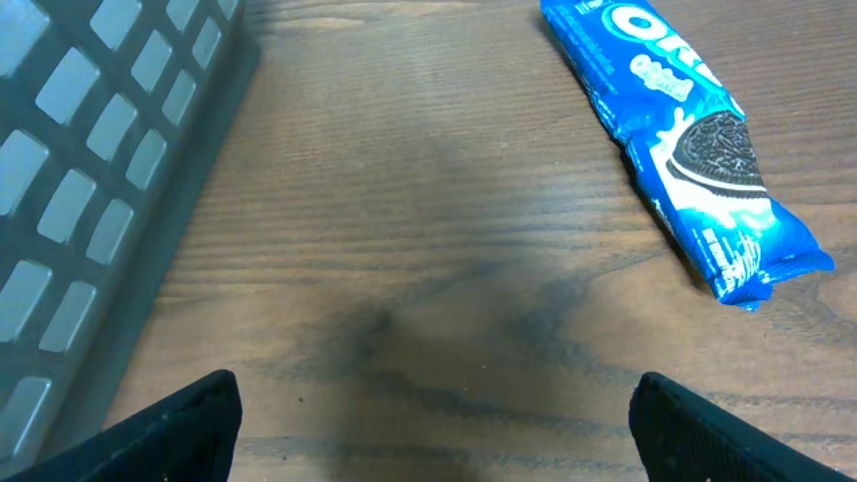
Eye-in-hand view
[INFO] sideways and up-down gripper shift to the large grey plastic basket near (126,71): 12.0 centimetres to the left, 5.8 centimetres up
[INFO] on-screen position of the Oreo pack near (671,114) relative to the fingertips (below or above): above
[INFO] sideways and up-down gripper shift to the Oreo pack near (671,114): 10.9 centimetres to the right, 3.8 centimetres up
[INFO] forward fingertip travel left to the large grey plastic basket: 11.0 centimetres
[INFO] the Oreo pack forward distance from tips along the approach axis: 13.1 centimetres
